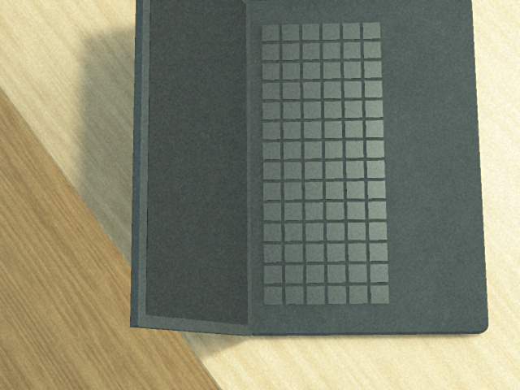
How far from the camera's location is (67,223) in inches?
68.99

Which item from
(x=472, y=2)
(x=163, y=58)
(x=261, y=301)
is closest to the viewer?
(x=163, y=58)

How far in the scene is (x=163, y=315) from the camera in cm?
70.1

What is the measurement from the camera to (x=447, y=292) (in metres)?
0.84

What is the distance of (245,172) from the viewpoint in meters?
0.86

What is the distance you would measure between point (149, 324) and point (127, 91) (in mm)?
296

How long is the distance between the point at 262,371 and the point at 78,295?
3.080 ft

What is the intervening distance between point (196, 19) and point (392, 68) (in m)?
0.20

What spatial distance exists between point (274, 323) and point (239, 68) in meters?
0.23

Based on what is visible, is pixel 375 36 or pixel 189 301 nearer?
pixel 189 301

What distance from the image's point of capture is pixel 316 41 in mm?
891

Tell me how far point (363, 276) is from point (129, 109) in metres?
0.27

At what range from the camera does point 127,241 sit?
87.7 cm

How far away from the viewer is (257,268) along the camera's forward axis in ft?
2.80

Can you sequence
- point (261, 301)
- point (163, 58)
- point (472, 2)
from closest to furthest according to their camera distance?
point (163, 58)
point (261, 301)
point (472, 2)

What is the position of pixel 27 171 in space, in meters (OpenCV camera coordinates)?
(-0.436, -0.045, 1.774)

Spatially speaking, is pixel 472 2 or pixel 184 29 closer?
pixel 184 29

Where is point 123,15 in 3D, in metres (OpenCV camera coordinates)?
(-0.132, -0.174, 0.918)

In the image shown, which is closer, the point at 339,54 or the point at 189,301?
the point at 189,301

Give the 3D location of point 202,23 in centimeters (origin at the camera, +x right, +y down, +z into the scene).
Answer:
(-4.8, -14.5, 80.2)

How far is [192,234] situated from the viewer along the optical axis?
75.5 centimetres

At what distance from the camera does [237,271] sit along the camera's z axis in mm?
827

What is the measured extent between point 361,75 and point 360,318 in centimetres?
22.4
